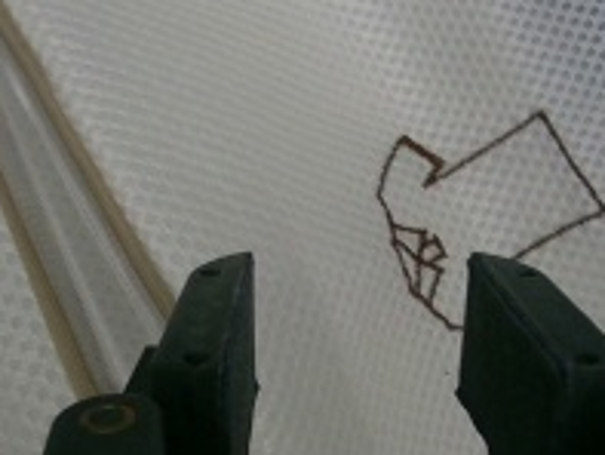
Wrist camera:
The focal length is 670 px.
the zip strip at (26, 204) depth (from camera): 166mm
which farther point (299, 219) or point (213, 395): point (299, 219)
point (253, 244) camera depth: 173mm
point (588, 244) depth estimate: 186mm
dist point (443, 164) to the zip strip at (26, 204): 112mm
